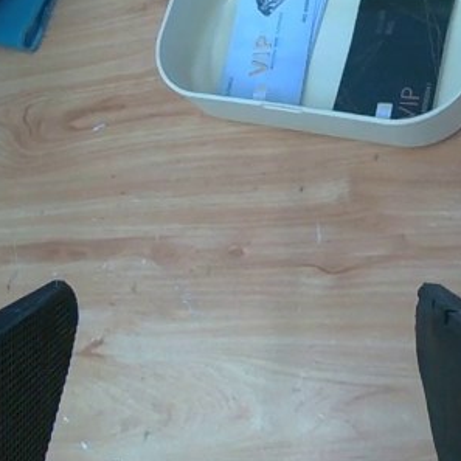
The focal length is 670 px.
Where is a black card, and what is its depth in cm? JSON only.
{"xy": [395, 59], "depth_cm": 37.2}
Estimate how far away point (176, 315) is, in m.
0.394
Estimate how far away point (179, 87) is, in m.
0.380
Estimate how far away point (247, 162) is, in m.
0.402
